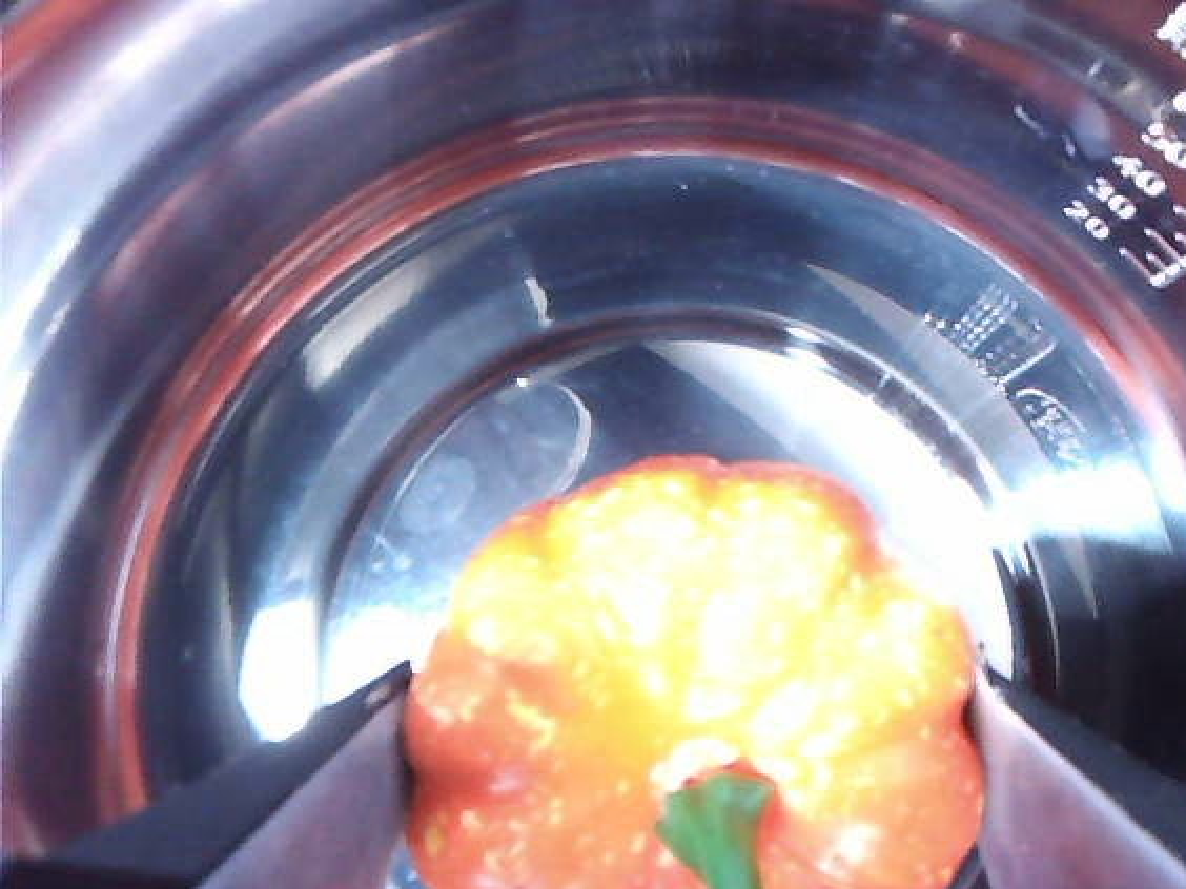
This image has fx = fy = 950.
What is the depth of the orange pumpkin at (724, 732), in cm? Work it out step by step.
Real size ≈ 6.7 cm
Endpoints: (413, 732), (966, 732)
Size in the image = 966 − 413 = 553 px
Distance = focal length × real size / size in the image = 950 × 6.7 / 553 = 11.5 cm
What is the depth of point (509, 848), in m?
0.110
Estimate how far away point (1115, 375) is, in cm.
15.5
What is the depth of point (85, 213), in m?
0.113
